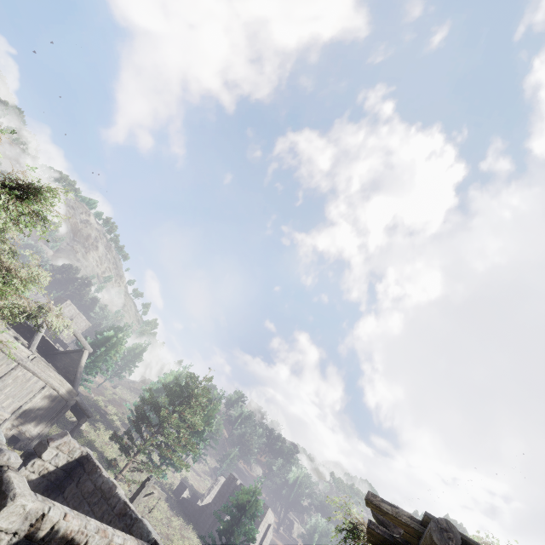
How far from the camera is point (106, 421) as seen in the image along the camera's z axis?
3825 cm

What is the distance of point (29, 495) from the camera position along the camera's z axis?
463cm

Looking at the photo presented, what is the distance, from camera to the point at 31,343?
1858 centimetres

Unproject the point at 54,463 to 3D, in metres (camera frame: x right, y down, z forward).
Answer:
(-7.84, 6.89, 9.82)

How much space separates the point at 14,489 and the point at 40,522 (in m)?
0.87

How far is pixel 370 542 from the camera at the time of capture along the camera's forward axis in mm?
5906

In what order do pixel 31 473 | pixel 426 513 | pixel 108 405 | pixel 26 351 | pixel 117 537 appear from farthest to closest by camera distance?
pixel 108 405 → pixel 26 351 → pixel 31 473 → pixel 117 537 → pixel 426 513

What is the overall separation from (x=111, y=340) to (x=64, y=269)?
192ft

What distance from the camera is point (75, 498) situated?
9.46 meters

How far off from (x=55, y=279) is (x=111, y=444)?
198 ft

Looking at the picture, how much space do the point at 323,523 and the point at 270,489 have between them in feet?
85.2

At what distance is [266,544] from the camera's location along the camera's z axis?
35.5m

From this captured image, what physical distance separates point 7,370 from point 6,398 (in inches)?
73.6

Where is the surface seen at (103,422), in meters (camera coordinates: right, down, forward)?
(-23.24, 20.67, 37.47)

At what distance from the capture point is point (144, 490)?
38.5 ft

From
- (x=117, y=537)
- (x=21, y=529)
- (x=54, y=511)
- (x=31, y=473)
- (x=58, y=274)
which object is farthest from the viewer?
(x=58, y=274)

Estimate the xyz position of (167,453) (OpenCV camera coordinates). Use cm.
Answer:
(-784, 1349, 2031)

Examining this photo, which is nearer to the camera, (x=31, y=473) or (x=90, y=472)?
(x=31, y=473)

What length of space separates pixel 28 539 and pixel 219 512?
3493 centimetres

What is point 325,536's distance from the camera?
160ft

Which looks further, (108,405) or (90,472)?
(108,405)

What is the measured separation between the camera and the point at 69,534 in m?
5.18
